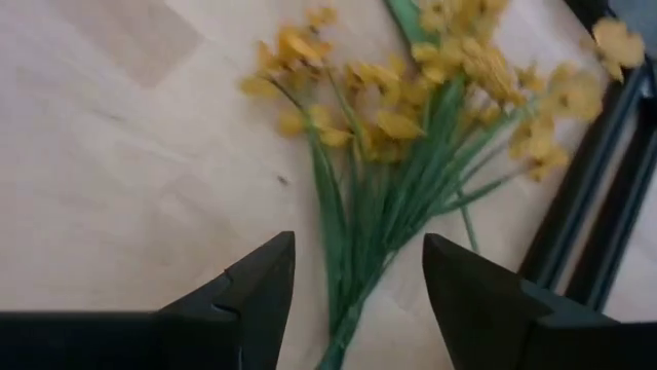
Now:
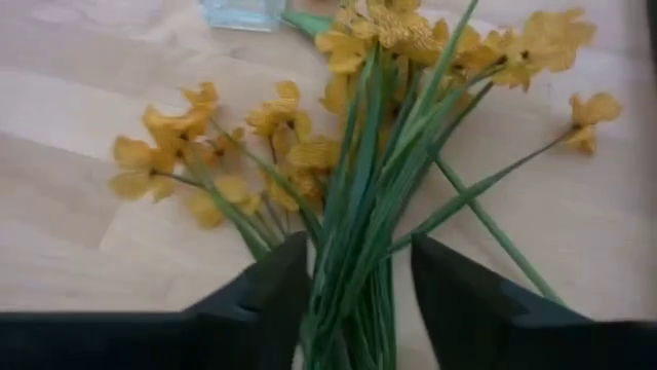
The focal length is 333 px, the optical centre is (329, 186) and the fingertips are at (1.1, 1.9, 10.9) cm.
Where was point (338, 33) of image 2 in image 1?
[431, 48]
